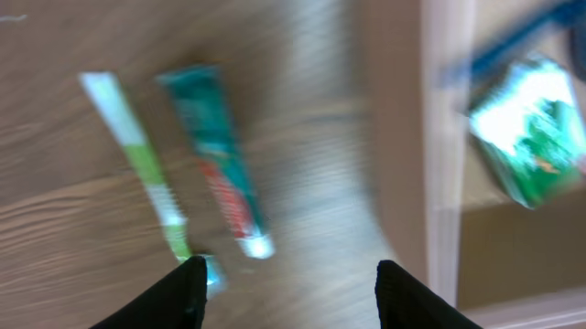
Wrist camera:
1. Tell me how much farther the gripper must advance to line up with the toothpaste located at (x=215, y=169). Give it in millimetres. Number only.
109
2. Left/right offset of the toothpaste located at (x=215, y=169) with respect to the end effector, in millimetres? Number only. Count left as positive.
53
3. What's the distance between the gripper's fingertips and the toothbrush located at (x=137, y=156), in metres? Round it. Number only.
0.17
